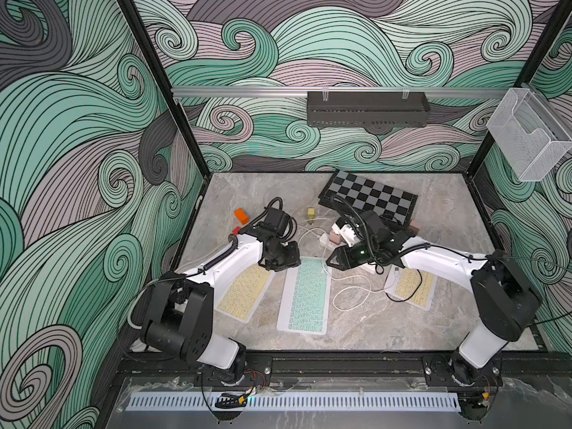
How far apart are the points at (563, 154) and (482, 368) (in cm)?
59.3
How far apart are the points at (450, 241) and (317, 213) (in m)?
0.502
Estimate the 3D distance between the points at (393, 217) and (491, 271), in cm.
53.0
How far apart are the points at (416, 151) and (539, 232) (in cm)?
53.1
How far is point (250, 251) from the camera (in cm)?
58.5
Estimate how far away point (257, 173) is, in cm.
124.9
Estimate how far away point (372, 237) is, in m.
0.697
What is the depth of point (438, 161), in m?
1.246
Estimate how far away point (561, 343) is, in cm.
80.8
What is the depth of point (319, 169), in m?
1.267
